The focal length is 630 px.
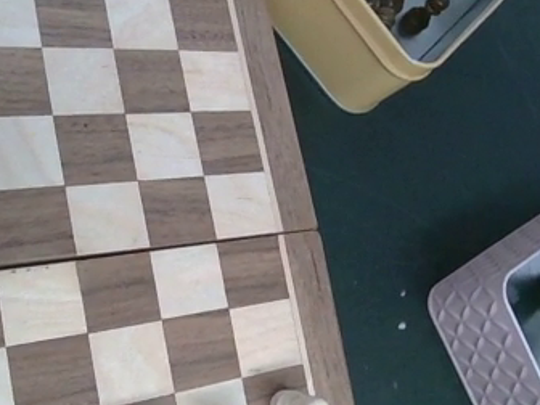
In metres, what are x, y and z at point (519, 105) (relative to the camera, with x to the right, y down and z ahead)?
(0.162, -0.063, 0.436)

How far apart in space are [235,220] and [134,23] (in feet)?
0.319

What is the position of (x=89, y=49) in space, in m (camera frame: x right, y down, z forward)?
(-0.076, -0.064, 0.264)

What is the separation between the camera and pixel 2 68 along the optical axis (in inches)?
9.56

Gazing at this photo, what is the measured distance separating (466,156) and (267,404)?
8.39 inches

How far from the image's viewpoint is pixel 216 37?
0.298 m

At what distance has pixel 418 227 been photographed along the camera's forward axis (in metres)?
0.364

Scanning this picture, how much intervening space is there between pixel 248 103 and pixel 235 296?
0.091 meters

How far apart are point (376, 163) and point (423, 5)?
98 mm

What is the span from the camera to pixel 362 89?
340mm

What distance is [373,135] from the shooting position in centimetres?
36.5

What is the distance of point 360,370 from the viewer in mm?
320

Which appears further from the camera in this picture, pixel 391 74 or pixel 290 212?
pixel 391 74

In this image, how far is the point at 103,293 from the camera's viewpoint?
0.783ft

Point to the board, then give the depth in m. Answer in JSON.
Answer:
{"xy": [10, 185], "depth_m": 0.232}

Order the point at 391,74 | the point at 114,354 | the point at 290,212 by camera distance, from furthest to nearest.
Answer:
the point at 391,74, the point at 290,212, the point at 114,354

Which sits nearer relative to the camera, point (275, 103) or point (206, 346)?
point (206, 346)

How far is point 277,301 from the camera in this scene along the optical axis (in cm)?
27.6
